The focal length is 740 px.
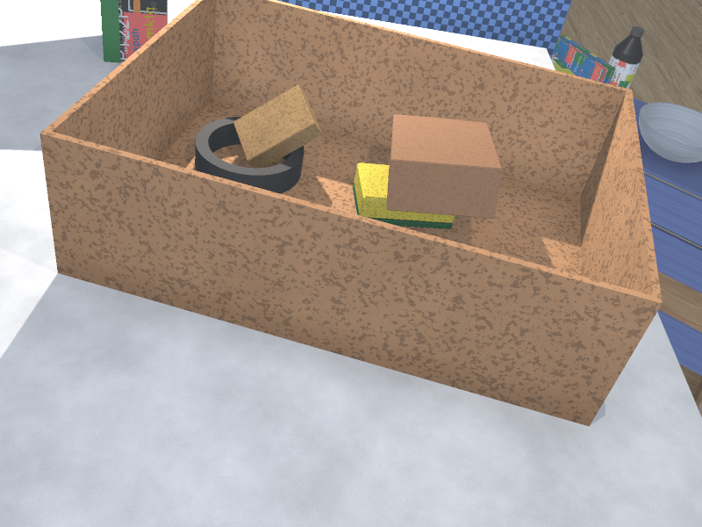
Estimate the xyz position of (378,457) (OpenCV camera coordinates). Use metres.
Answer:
(0.018, 0.123, 0.472)

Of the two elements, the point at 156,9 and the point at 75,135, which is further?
the point at 156,9

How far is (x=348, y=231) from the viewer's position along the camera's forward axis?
464 millimetres

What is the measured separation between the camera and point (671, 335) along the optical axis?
1.567 m

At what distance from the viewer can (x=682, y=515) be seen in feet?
1.560

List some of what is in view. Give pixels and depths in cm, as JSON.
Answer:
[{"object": "box", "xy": [277, 128], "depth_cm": 66.6}]

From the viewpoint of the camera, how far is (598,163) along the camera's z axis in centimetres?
70.3

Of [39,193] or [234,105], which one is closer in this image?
[39,193]

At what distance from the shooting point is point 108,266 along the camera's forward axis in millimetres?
534

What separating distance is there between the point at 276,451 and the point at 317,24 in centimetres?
41.5

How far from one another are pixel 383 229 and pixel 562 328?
0.431ft

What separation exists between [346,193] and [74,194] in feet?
0.848

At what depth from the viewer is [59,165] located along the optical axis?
1.595 ft

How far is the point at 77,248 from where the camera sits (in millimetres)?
529

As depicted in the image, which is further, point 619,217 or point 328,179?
point 328,179

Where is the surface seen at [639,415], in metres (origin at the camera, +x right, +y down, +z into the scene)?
(0.208, 0.110, 0.535)

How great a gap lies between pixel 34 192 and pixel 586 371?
0.456 metres

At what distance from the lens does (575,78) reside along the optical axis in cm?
67.2
